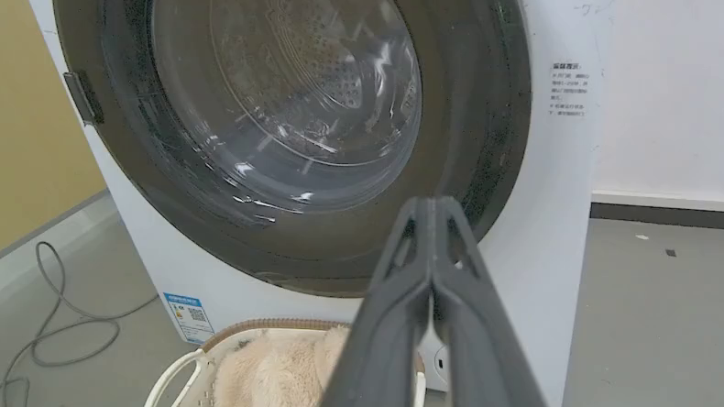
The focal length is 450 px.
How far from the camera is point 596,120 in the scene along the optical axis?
0.358 metres

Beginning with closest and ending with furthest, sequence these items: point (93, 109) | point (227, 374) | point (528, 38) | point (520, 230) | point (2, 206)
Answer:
1. point (528, 38)
2. point (520, 230)
3. point (93, 109)
4. point (227, 374)
5. point (2, 206)

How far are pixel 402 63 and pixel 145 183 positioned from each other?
0.345m

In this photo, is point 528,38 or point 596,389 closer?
point 528,38

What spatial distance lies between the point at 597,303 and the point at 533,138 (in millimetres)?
510

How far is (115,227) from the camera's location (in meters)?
1.258

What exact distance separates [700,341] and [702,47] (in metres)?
0.500

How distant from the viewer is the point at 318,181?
54.6 cm

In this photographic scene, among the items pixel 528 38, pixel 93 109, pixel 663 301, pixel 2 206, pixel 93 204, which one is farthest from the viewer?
pixel 93 204

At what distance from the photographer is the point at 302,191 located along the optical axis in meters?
0.553

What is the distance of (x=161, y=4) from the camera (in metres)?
0.474

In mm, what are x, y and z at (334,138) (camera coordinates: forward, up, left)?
(514, 73, 31)

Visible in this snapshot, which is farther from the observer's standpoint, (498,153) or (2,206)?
(2,206)

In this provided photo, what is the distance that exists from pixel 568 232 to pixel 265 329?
418 millimetres

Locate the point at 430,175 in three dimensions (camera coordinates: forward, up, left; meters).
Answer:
(0.421, 0.026, -0.064)

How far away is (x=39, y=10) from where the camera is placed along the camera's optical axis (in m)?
0.526

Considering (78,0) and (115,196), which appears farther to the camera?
(115,196)

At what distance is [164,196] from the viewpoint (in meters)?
0.570

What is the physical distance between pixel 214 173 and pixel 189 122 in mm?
66

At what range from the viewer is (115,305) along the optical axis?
0.975m

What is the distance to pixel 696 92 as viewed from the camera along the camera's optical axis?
737 millimetres

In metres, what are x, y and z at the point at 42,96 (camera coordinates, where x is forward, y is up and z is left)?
(1.096, 0.245, 0.724)

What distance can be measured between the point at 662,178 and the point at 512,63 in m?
0.717
